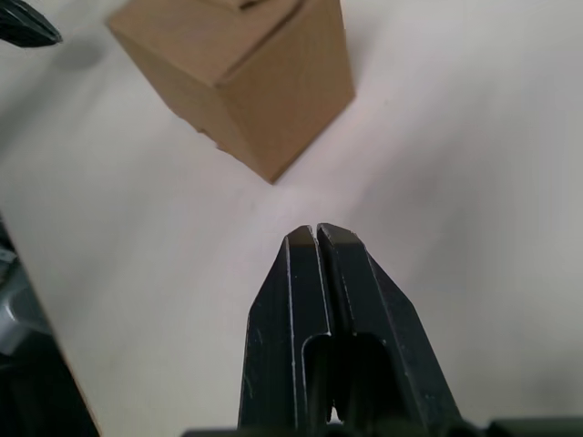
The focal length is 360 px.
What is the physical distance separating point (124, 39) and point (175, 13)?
3.2cm

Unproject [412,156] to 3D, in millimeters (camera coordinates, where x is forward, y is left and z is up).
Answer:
(157, -53, 27)

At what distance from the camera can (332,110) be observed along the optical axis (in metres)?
0.176

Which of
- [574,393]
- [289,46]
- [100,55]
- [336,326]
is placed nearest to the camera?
[336,326]

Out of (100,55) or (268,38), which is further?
(100,55)

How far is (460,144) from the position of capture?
15.0 cm

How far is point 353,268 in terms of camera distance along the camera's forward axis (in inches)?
2.78

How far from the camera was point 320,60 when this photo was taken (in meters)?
0.153

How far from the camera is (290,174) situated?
0.574ft

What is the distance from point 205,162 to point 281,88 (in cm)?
6.7

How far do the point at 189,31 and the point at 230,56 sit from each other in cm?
3.3

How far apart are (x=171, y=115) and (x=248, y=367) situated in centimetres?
19.3

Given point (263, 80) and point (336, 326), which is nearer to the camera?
point (336, 326)

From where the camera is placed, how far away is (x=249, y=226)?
0.167m

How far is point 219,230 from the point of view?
0.170 metres

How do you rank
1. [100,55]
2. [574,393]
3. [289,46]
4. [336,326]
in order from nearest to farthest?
1. [336,326]
2. [574,393]
3. [289,46]
4. [100,55]

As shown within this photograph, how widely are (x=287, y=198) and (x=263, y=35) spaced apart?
0.231ft

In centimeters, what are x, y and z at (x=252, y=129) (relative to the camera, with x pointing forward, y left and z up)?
(14.9, 1.6, 3.6)

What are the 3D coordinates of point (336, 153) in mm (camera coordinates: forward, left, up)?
(172, -22, 31)

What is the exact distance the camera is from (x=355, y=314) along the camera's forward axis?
0.062 metres

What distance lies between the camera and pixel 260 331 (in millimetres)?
60
